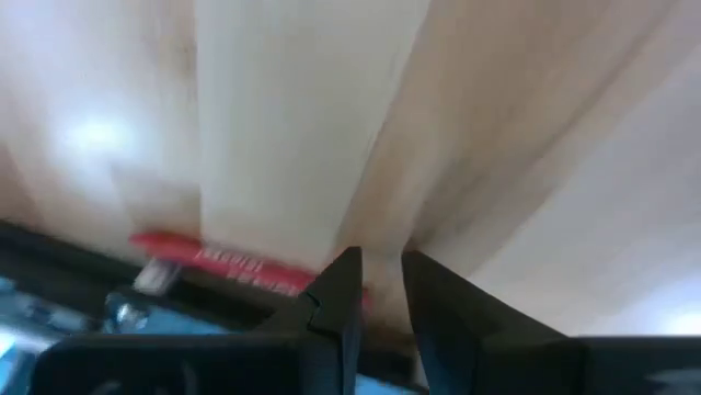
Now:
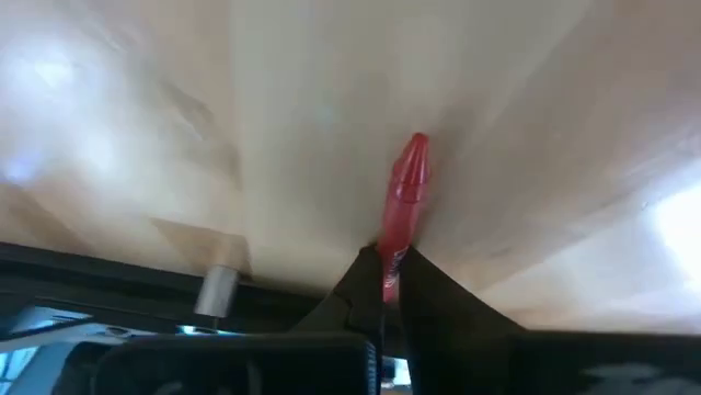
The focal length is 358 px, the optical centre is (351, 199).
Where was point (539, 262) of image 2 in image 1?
[504, 235]
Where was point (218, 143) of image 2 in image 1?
[175, 30]
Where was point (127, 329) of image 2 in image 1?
[52, 308]
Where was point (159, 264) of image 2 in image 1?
[108, 239]
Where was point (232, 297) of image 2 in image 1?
[176, 279]
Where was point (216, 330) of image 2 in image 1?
[146, 305]
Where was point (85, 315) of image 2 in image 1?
[11, 285]
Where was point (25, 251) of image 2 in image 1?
out of view
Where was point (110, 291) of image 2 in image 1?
[48, 264]
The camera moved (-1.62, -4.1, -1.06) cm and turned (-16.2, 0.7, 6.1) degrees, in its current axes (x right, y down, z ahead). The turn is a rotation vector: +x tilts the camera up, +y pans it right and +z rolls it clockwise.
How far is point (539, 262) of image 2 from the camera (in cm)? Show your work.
Match in image 1: (504, 235)
Lens distortion: small
Corrected for the turn = (504, 235) rotated by (16.2, -0.7, -6.1) degrees = (499, 117)
Parallax in y = 117 - 262 = -145 px
Pixels from centre = 117 - 199 = -82 px
Depth = (focal length × move down - pixels from centre × move ahead) / parallax = (358 × (-4.1) - (-82) × (-1.06)) / (-145) = (-1467.8 - 86.92) / (-145) = -1554.72 / (-145) = 10.7 cm
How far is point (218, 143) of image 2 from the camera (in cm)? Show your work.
Match in image 1: (175, 30)
Lens distortion: small
Corrected for the turn = (175, 30) rotated by (16.2, -0.7, -6.1) degrees = (108, -93)
Parallax in y = -93 - 143 = -236 px
Pixels from centre = -93 - 199 = -292 px
Depth = (focal length × move down - pixels from centre × move ahead) / parallax = (358 × (-4.1) - (-292) × (-1.06)) / (-236) = (-1467.8 - 309.52) / (-236) = -1777.32 / (-236) = 7.5 cm
